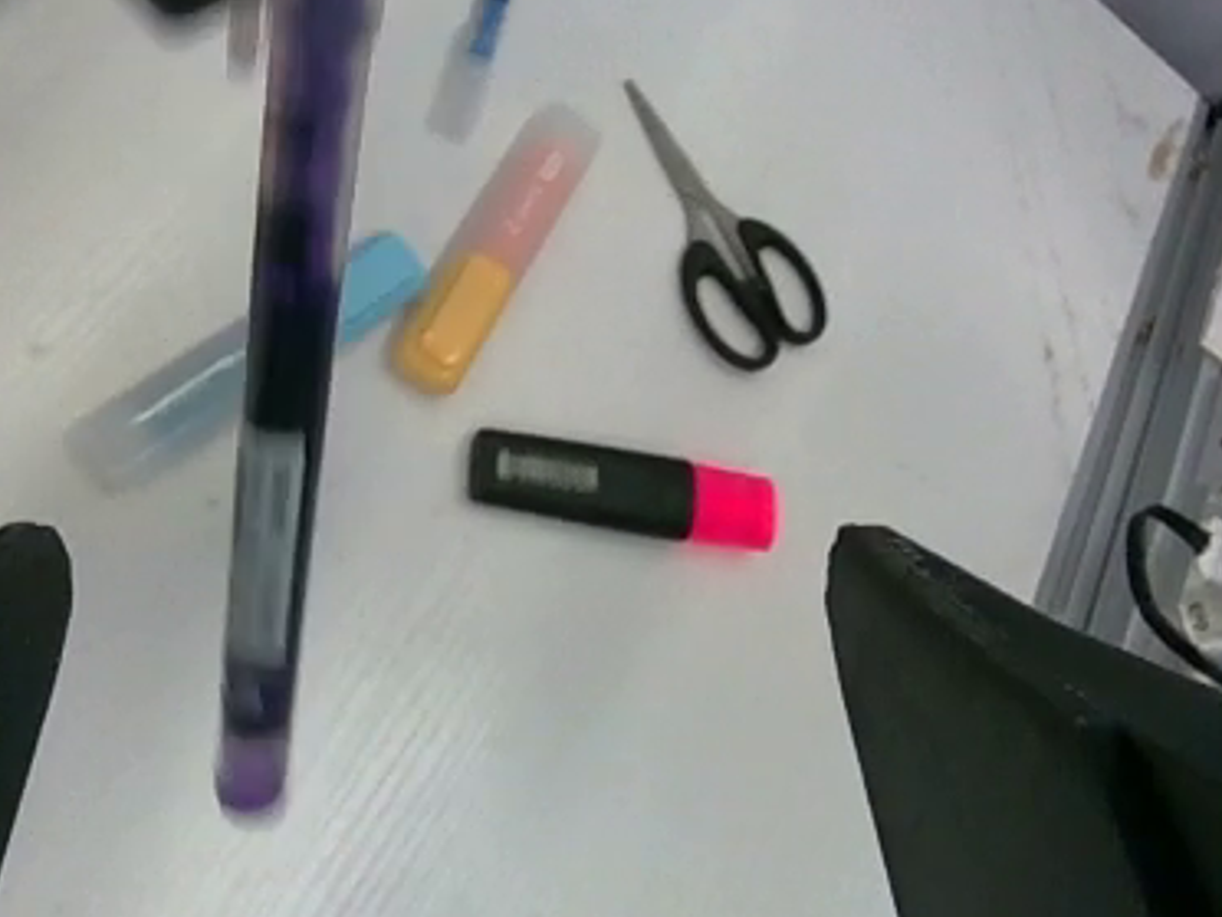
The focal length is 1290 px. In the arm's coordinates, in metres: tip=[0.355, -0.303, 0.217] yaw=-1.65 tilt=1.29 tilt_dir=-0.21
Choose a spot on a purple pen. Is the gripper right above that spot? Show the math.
Purple pen: pixel (326, 1)
Spot straight below the gripper: (144, 753)
Offset right in the picture: about -0.027 m, after correcting for the viewing angle (in raw pixels, the point is right of the landing spot)
Offset up in the picture: about 0.039 m
Picture right, in the arm's axes = (cos(yaw), sin(yaw)) = (cos(-1.65), sin(-1.65)) = (-0.079, -0.997)
Picture up, in the arm's axes = (-sin(yaw), cos(yaw)) = (0.997, -0.079)
Move = offset right * picture right + offset up * picture up = -0.027 * (-0.079, -0.997) + 0.039 * (0.997, -0.079) = (0.041, 0.024) m
New position = tip + move = (0.355, -0.303) + (0.041, 0.024) = (0.396, -0.279) m
Length of the move = sqrt(0.041^2 + 0.024^2) = 0.048 m
Lined up (within 0.02 m)? 0.048 >= 0.02, so no
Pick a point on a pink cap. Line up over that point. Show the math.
Pink cap: pixel (734, 501)
Spot straight below the gripper: (144, 753)
Offset right in the picture: about 0.178 m
Offset up in the picture: about 0.086 m
Picture right, in the arm's axes = (cos(yaw), sin(yaw)) = (cos(-1.65), sin(-1.65)) = (-0.079, -0.997)
Picture up, in the arm's axes = (-sin(yaw), cos(yaw)) = (0.997, -0.079)
Move = offset right * picture right + offset up * picture up = 0.178 * (-0.079, -0.997) + 0.086 * (0.997, -0.079) = (0.072, -0.184) m
New position = tip + move = (0.355, -0.303) + (0.072, -0.184) = (0.427, -0.487) m
Length of the move = sqrt(0.072^2 + (-0.184)^2) = 0.198 m
Lined up to begin with (within 0.02 m)? 0.198 >= 0.02, so no
